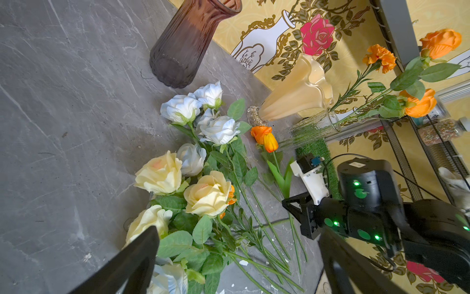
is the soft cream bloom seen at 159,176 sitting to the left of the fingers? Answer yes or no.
Yes
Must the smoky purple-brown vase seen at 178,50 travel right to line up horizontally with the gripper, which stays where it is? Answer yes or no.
Yes
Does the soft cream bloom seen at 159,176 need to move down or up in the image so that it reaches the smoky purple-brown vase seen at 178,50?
up
